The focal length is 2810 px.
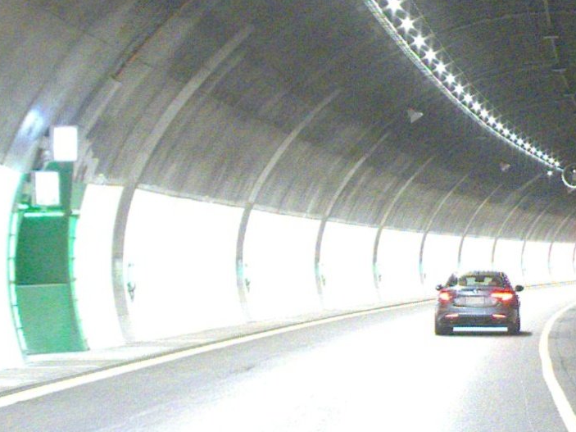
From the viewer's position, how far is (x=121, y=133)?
48.4 metres

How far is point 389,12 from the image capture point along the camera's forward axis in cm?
6310

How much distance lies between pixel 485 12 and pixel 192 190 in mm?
14240

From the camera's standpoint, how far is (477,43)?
79345 millimetres

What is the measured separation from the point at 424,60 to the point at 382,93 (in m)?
1.62

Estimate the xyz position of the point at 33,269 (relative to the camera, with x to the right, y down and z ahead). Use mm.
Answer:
(-3895, 809, 43312)

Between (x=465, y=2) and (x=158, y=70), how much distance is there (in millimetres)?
20824

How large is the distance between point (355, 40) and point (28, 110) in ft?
83.5

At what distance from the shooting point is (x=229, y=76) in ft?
179

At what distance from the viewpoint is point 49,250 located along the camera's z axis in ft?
161

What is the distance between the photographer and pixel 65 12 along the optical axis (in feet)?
124

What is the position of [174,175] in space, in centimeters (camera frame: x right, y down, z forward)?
(-226, -82, 5635)

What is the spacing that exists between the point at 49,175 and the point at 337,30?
60.7 ft

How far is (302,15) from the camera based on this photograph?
55.0m

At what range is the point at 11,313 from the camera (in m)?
41.1

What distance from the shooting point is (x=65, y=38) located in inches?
1529

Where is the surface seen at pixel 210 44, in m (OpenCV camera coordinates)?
(-1.35, -3.01, 49.99)
